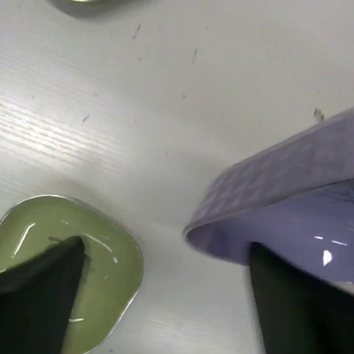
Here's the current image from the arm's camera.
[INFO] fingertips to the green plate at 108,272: 0.224 m.
